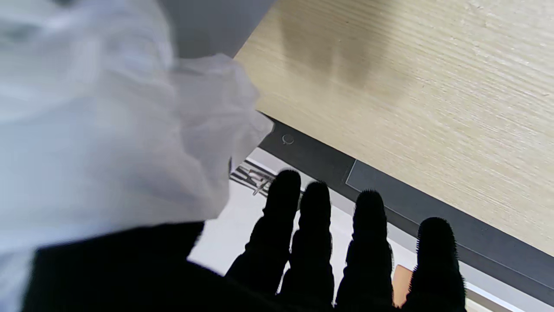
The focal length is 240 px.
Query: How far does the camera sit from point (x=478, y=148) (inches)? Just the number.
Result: 9.4
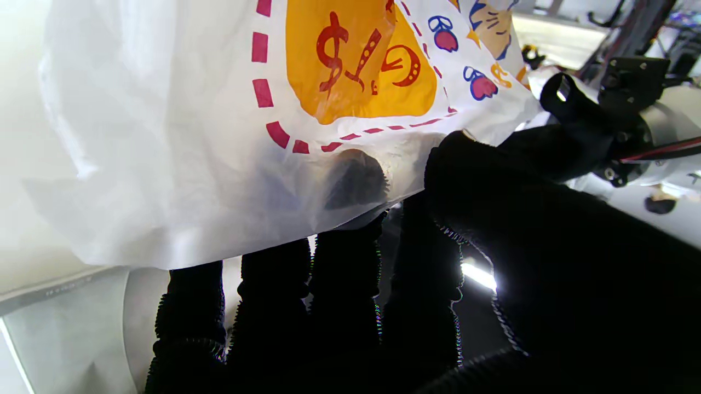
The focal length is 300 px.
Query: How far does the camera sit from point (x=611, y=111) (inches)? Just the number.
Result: 10.8
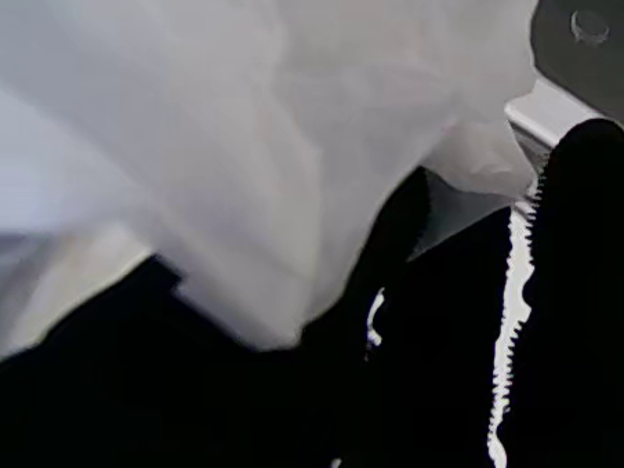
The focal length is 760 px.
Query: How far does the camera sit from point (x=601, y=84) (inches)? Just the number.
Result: 17.4
